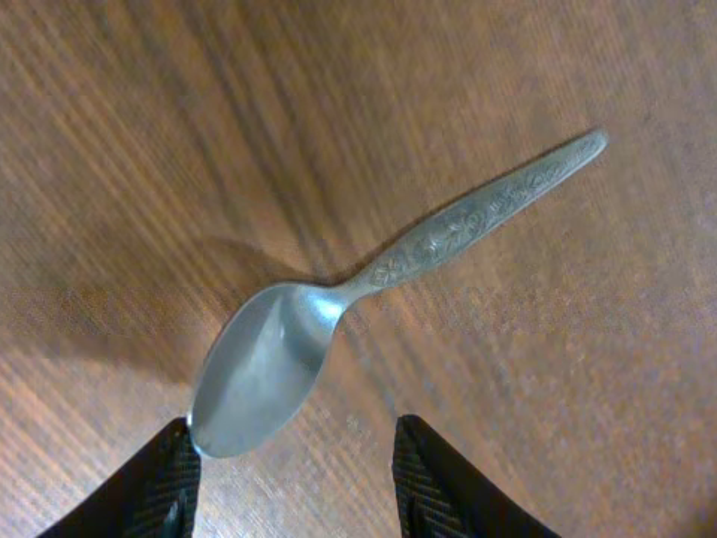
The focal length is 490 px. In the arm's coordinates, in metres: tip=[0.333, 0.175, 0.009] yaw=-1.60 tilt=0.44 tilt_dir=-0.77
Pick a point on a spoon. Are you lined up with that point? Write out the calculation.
Spoon: pixel (271, 348)
Where the gripper would land: (271, 403)
Error right in the image ≈ 0.001 m
Error up in the image ≈ 0.013 m
Image right, in the arm's axes = (cos(yaw), sin(yaw)) = (cos(-1.60), sin(-1.60)) = (-0.029, -1.000)
Image up, in the arm's axes = (-sin(yaw), cos(yaw)) = (1.000, -0.029)
Move = error right · image right + error up · image up = 0.001 · (-0.029, -1.000) + 0.013 · (1.000, -0.029) = (0.013, -0.001) m
Target = tip + move = (0.333, 0.175) + (0.013, -0.001) = (0.346, 0.174) m
Length of the move = √(0.013² + (-0.001)²) = 0.013 m
Lined up (within 0.02 m)? 0.013 < 0.02, so yes
